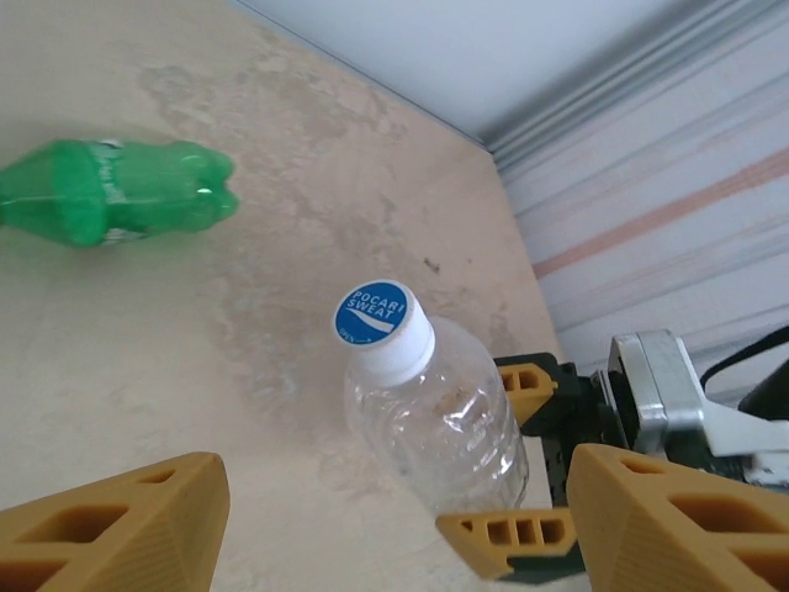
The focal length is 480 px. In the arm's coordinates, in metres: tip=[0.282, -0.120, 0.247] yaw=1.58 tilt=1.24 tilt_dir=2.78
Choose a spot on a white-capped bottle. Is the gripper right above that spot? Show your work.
White-capped bottle: pixel (428, 407)
Where the gripper would land: (37, 564)
Offset right in the image ≈ 0.056 m
Offset up in the image ≈ 0.040 m
Image right, in the arm's axes = (cos(yaw), sin(yaw)) = (cos(1.58), sin(1.58)) = (-0.009, 1.000)
Image up, in the arm's axes = (-sin(yaw), cos(yaw)) = (-1.000, -0.009)
Move = offset right * image right + offset up * image up = 0.056 * (-0.009, 1.000) + 0.040 * (-1.000, -0.009) = (-0.041, 0.056) m
New position = tip + move = (0.282, -0.120) + (-0.041, 0.056) = (0.241, -0.064) m
Distance to move = sqrt((-0.041)^2 + 0.056^2) = 0.069 m
Lined up (within 0.02 m)? 0.069 >= 0.02, so no
